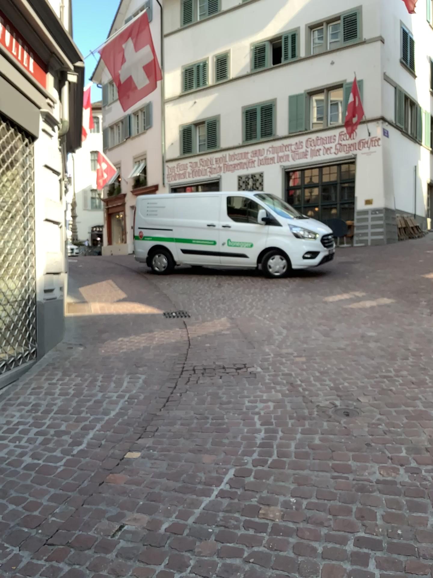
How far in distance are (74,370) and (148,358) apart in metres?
0.71

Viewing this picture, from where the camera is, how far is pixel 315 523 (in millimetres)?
2121

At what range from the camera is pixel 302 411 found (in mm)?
3318

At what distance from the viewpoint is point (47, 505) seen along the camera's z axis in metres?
2.42

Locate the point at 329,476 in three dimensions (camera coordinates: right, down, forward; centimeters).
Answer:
(57, 97, 248)

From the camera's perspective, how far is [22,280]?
14.9 ft

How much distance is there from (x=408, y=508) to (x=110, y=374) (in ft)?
8.98

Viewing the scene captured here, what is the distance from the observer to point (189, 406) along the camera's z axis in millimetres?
3525

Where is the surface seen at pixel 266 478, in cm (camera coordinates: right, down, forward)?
(25, 99, 251)

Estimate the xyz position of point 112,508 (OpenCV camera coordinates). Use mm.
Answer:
(-511, 1076, 2365)

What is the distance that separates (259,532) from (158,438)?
1.12 m

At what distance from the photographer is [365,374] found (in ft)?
13.0

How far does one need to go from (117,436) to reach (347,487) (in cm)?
148

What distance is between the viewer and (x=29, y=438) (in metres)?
3.10

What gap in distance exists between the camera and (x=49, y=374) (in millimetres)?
4203

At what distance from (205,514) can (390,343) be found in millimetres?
3158

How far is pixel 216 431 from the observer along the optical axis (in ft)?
10.1
